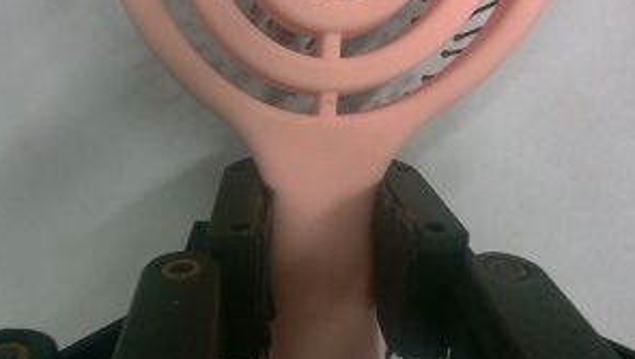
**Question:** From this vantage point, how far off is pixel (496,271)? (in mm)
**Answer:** roughly 71 millimetres

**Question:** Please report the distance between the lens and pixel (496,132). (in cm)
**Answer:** roughly 11.2 centimetres

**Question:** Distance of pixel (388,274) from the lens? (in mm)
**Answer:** roughly 79 millimetres

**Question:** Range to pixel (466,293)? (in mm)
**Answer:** roughly 70 millimetres

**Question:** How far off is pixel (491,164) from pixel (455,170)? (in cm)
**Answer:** roughly 0.9 centimetres

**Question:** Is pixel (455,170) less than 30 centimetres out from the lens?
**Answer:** yes

